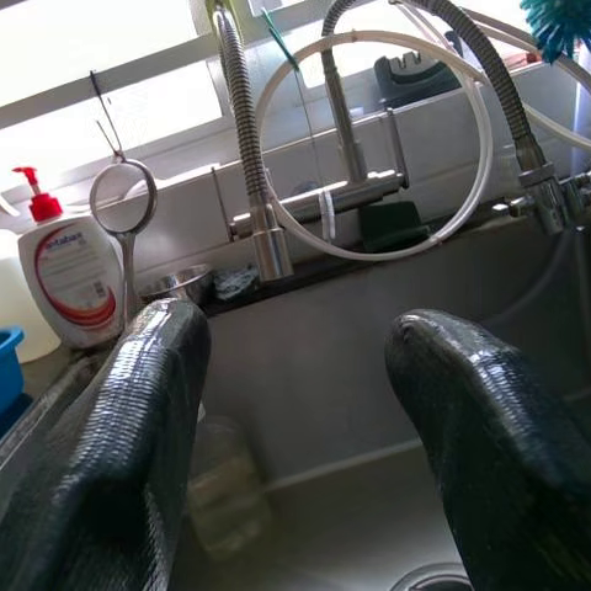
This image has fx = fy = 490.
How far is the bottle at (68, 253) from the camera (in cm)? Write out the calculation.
Actual span ≈ 15.8 cm
Edges: (50, 196), (97, 344)
Span in pixels = √((97 − 50)² + (344 − 196)²) = 155 px
Distance = focal length × actual span / span in pixels = 490 × 15.8 / 155 = 49.9 cm
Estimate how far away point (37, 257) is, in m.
0.49
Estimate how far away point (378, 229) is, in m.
0.53
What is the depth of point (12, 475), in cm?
33.6
